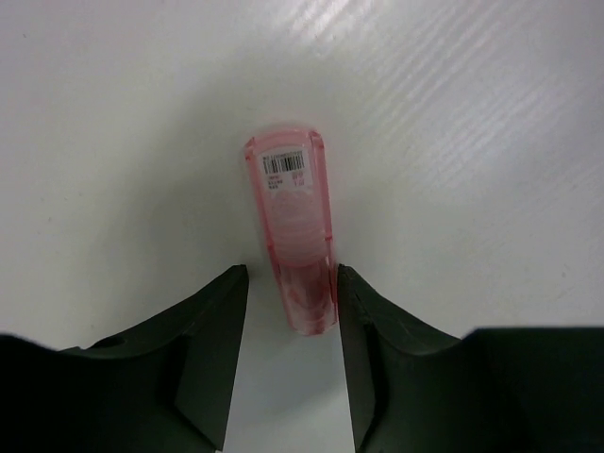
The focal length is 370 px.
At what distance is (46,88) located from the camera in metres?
0.122

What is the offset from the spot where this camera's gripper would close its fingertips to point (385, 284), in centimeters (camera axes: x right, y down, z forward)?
(4.0, 0.6, 0.5)

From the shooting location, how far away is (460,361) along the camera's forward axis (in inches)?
1.46

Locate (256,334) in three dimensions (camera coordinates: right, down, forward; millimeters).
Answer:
(-22, 47, 161)

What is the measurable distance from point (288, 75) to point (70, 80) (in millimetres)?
72

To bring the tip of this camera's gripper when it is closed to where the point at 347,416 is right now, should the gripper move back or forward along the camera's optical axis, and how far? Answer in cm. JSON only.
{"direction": "forward", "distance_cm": 3.2}

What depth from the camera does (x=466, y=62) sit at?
0.124 m

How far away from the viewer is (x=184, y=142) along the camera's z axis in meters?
0.130

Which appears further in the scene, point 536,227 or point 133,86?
point 536,227

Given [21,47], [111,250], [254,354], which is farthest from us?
[254,354]

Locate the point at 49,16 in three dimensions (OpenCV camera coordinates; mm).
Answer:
(-80, -66, 114)

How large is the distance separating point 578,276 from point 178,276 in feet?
0.552

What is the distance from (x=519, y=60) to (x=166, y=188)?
13.1 cm

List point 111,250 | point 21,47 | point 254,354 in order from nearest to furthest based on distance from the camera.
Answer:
point 21,47 < point 111,250 < point 254,354

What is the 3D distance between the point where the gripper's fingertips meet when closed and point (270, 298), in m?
0.015

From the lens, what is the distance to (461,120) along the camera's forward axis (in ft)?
0.429

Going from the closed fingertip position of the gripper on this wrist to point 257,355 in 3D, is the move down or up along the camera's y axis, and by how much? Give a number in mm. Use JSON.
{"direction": "down", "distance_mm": 39}

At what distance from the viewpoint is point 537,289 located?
158mm

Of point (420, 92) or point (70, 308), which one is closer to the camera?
point (420, 92)

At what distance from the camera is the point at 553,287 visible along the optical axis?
0.158m

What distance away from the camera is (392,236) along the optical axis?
5.76 inches

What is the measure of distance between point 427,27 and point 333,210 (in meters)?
0.069

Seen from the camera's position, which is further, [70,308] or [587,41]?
[70,308]

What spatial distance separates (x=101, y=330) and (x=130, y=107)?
9.6 centimetres

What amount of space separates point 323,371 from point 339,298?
54 mm

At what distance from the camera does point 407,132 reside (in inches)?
5.18

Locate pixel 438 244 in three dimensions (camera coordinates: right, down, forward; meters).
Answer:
(0.053, 0.007, 0.148)
